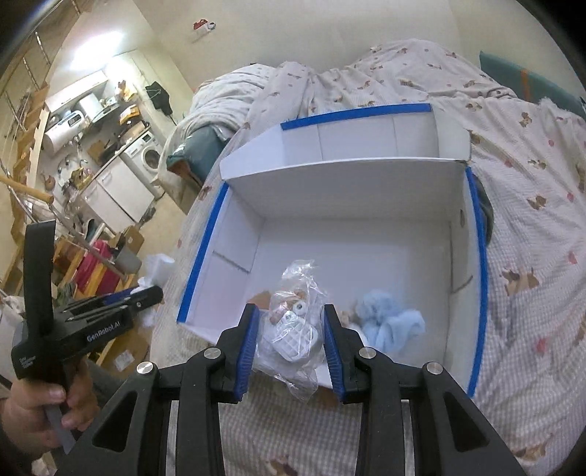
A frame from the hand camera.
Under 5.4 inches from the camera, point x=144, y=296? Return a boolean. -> False
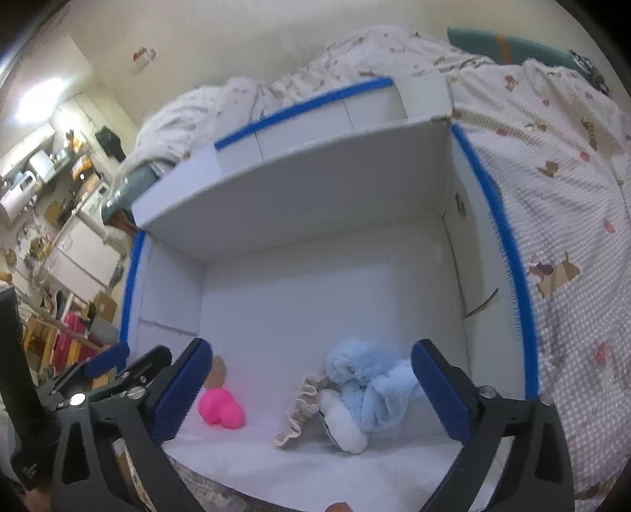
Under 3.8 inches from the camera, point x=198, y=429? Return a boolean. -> False
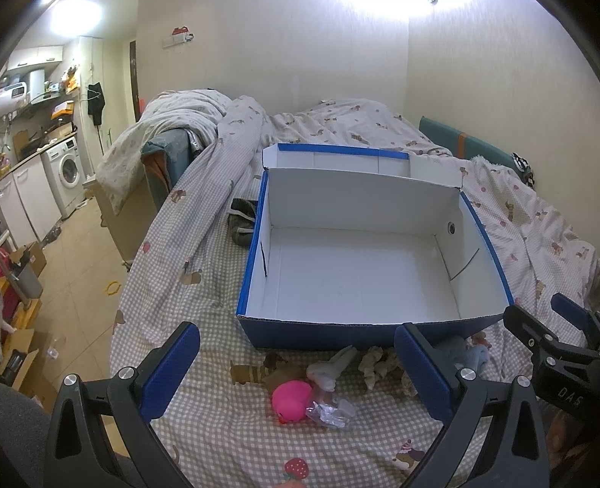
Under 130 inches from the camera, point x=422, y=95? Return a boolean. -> True
